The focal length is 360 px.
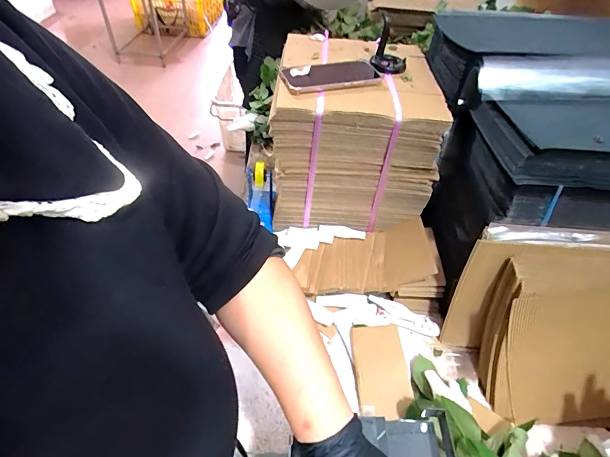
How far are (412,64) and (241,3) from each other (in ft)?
2.951

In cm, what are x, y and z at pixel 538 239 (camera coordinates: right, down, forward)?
(32.9, 1.5, 50.2)

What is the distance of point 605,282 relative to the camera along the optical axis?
50.3 centimetres

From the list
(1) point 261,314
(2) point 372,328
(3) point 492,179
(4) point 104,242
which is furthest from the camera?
(2) point 372,328

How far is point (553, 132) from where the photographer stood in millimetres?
589

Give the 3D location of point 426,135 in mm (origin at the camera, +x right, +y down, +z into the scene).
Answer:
(196, -149, 573)

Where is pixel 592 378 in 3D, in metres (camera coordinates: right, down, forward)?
(0.420, 0.220, 0.519)

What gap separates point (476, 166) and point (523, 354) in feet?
0.982

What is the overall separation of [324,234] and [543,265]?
36.5 centimetres

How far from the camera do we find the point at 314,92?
553mm

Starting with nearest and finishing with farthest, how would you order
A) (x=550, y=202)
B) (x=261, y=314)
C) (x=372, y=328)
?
1. (x=261, y=314)
2. (x=550, y=202)
3. (x=372, y=328)

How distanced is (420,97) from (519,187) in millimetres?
236

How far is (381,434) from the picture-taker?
0.359 meters

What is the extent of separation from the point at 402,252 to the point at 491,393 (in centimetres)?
26.4

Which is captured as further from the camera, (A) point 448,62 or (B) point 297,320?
(A) point 448,62

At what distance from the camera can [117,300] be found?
16.7 cm

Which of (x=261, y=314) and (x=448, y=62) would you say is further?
(x=448, y=62)

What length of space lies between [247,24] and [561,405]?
55.73 inches

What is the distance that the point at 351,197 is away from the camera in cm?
67.4

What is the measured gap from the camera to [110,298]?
165 mm

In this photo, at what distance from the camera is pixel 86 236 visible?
6.35 inches

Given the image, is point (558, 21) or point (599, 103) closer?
point (599, 103)

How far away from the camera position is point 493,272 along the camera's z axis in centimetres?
53.0
